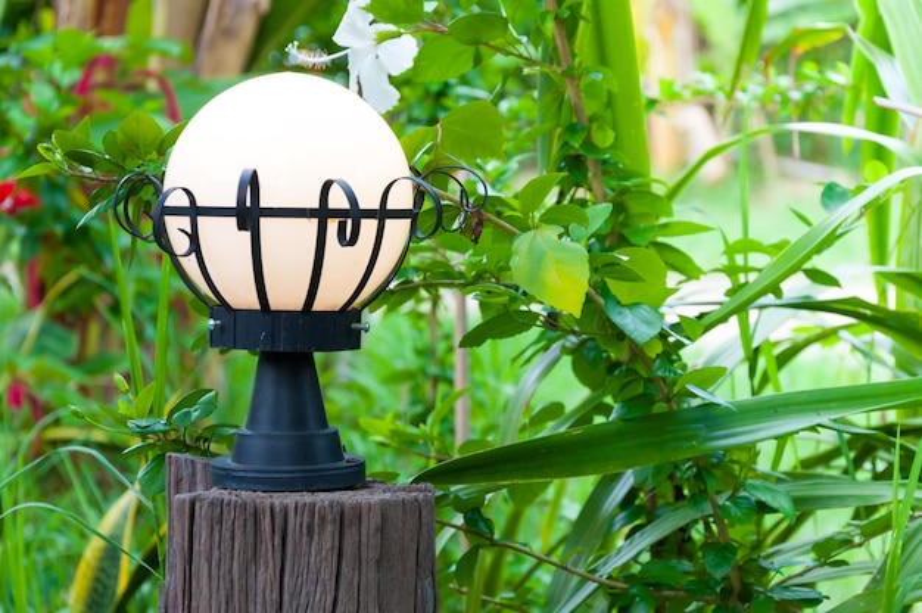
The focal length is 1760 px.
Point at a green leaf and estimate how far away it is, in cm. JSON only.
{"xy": [551, 268], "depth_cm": 137.2}
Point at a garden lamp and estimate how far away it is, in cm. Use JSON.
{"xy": [286, 252], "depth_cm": 139.4}
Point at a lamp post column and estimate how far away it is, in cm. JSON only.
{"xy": [287, 435], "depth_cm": 145.3}
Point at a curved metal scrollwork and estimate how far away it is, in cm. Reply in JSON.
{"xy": [320, 211], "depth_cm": 138.0}
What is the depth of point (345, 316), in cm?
146.4
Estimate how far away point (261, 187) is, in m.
1.379
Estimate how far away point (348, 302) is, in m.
1.459
